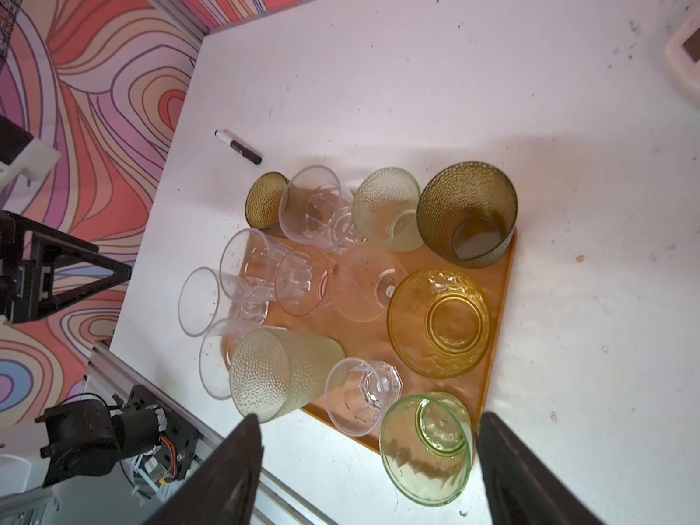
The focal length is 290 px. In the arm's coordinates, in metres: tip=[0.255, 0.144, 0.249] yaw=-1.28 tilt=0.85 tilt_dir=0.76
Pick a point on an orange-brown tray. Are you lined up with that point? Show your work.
Orange-brown tray: at (362, 337)
Spot straight below the gripper: (449, 382)
Error right in the picture ~ -0.118 m
Error up in the picture ~ 0.034 m
Picture right, in the arm's axes = (cos(yaw), sin(yaw)) = (cos(-1.28), sin(-1.28)) = (0.287, -0.958)
Picture up, in the arm's axes = (-sin(yaw), cos(yaw)) = (0.958, 0.287)
Move = error right * picture right + error up * picture up = -0.118 * (0.287, -0.958) + 0.034 * (0.958, 0.287) = (-0.001, 0.123) m
New position = tip + move = (0.255, 0.144) + (-0.001, 0.123) = (0.254, 0.267) m
Length of the move = sqrt((-0.001)**2 + 0.123**2) = 0.123 m
Lined up (within 0.02 m)? 0.123 >= 0.02, so no
